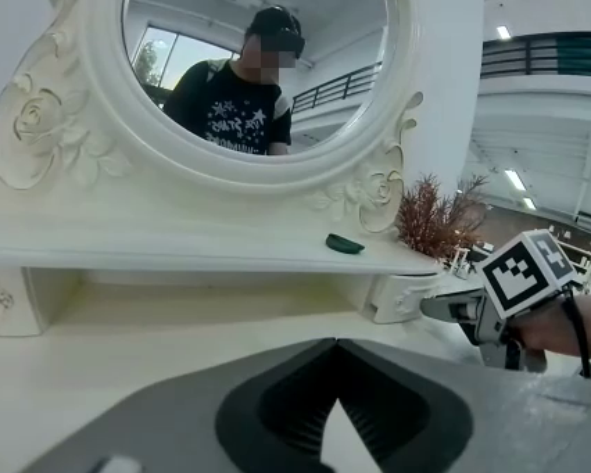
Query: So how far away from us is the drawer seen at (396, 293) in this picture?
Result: approx. 27.9 centimetres
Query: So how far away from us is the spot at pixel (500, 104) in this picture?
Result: approx. 145.8 centimetres
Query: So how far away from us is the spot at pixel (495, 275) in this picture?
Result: approx. 15.1 centimetres
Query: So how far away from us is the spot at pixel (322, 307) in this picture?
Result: approx. 30.1 centimetres
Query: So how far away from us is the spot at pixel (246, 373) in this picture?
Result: approx. 7.2 centimetres
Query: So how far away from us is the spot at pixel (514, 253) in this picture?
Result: approx. 14.2 centimetres
